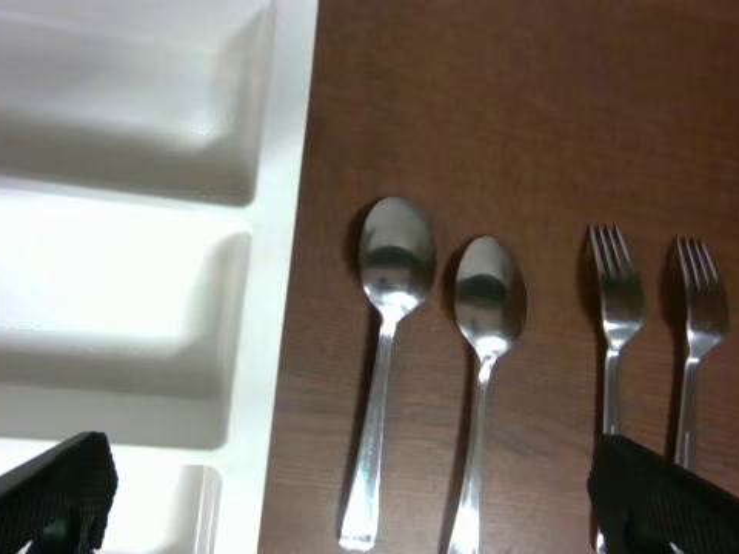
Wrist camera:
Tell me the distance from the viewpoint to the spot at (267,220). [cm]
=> 20.9cm
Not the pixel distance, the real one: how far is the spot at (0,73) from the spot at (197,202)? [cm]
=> 12.9cm
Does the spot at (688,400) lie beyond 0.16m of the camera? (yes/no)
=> Yes
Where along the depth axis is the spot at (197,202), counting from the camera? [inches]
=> 8.2in
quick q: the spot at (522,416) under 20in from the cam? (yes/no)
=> Yes
